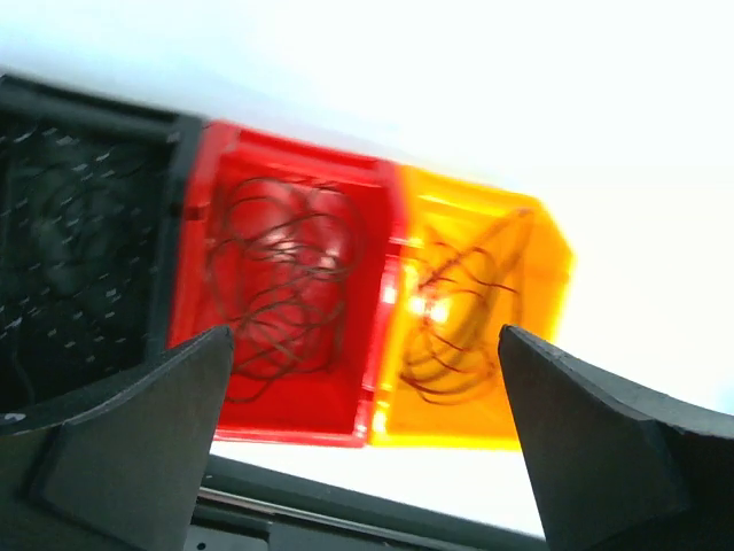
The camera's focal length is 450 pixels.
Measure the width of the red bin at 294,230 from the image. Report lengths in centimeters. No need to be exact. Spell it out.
twelve centimetres
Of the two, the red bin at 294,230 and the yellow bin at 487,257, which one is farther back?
the yellow bin
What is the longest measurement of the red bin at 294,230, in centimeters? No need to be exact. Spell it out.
eighteen centimetres
